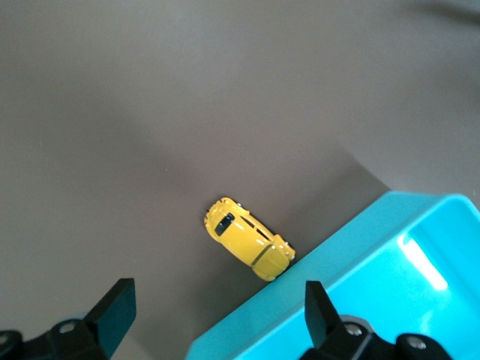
Tell me the sideways distance I'd have to cover to line up with the turquoise bin at (399, 269).
=> Around 19.7 centimetres right.
How far does the hand need to go straight ahead to be even with the turquoise bin at (399, 269)?
=> Around 16.5 centimetres forward.
how far is the yellow beetle car at (230, 224) away from the gripper tips
=> About 14.1 centimetres.
